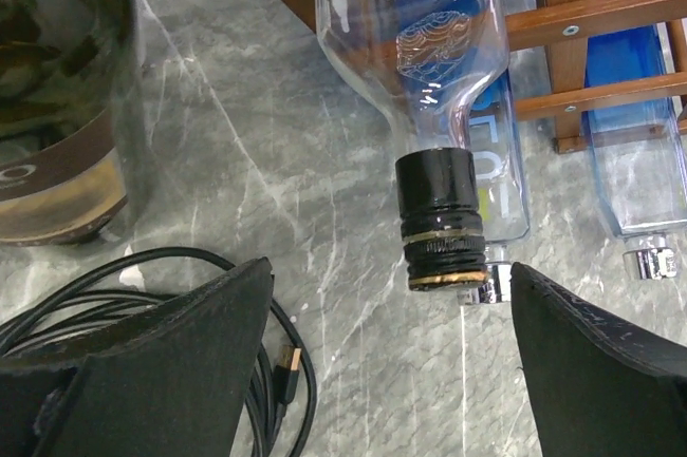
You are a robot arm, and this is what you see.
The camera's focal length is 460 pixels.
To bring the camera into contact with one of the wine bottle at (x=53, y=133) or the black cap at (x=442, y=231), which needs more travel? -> the black cap
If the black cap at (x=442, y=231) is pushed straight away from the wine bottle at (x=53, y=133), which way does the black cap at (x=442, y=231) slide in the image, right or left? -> right
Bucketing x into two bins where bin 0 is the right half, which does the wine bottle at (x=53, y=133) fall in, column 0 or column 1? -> column 1
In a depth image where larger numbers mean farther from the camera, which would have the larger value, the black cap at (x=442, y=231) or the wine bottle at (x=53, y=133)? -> the black cap
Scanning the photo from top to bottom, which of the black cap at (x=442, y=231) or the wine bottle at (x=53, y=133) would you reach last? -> the black cap
